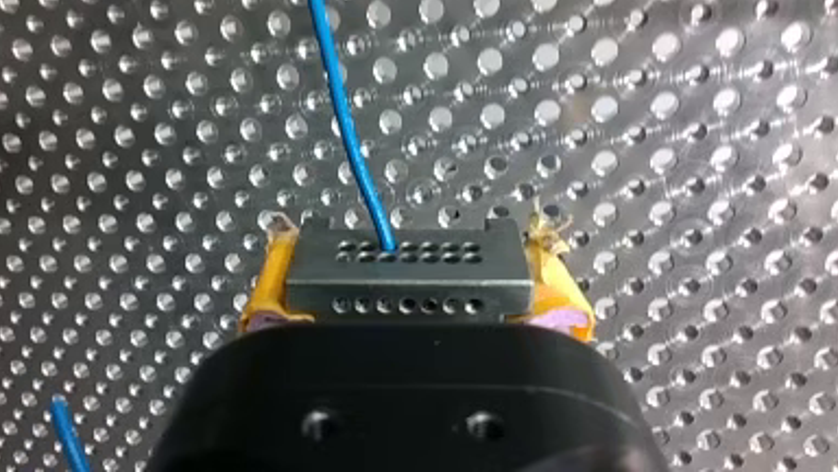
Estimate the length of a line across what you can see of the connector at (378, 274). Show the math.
Actual size ≈ 4.6 cm
Endpoints: (286, 278), (526, 269)
Apparent size = √((526 − 286)² + (278 − 269)²) = 240 px
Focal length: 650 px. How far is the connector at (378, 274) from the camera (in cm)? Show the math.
Depth = focal length × actual size / apparent size = 650 × 4.6 / 240 = 12.5 cm
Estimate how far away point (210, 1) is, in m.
0.256
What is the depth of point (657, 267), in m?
0.251
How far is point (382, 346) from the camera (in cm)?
8.5
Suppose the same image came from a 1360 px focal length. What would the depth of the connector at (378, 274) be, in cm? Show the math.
Depth = focal length × actual size / apparent size = 1360 × 4.6 / 240 = 26.1 cm
